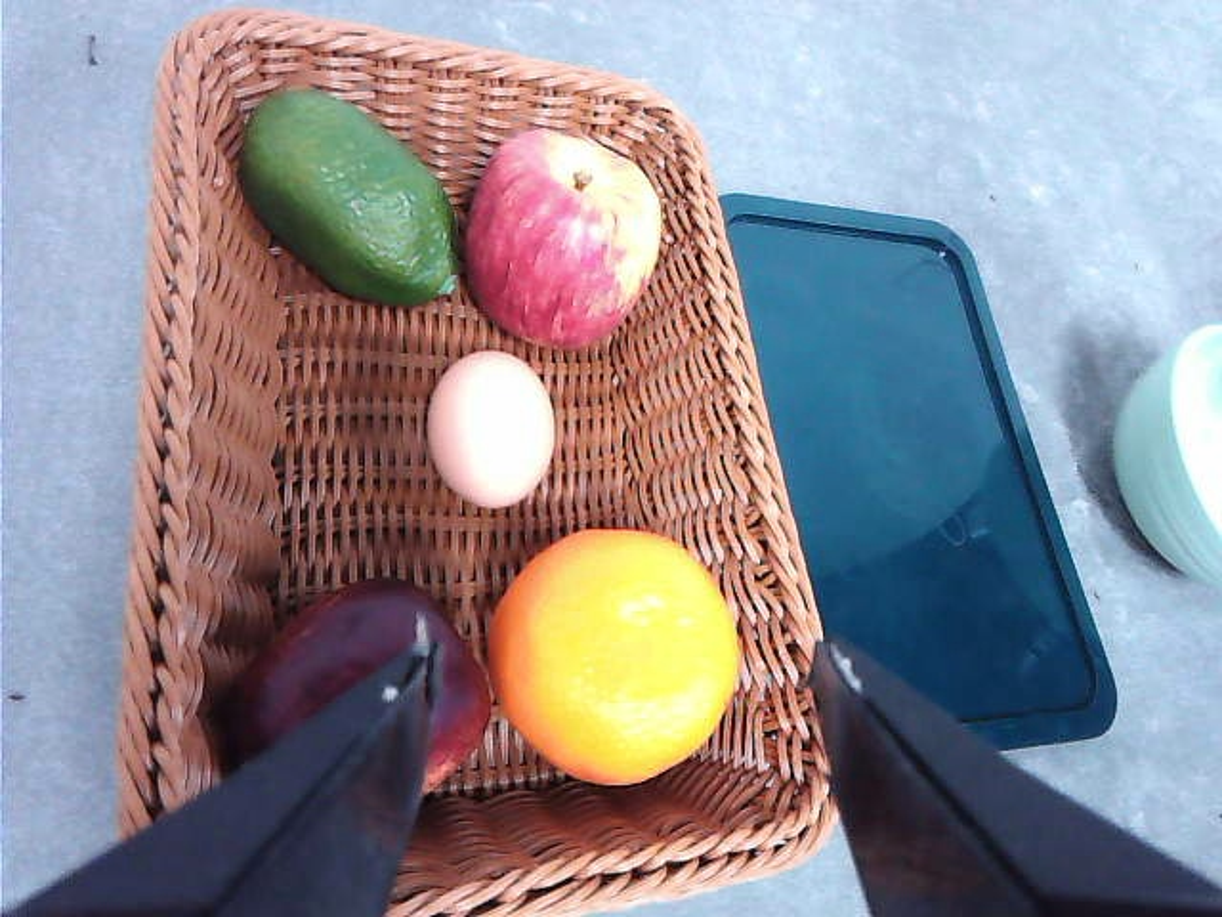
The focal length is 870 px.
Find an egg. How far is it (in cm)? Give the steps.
Pixel: (489, 430)
Edges: (490, 350), (490, 509)
Apparent size = 509 - 350 = 159 px
True size ≈ 5.6 cm
Distance = focal length × true size / apparent size = 870 × 5.6 / 159 = 30.6 cm
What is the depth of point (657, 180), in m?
0.362
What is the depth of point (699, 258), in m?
0.341
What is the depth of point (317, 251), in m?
0.302
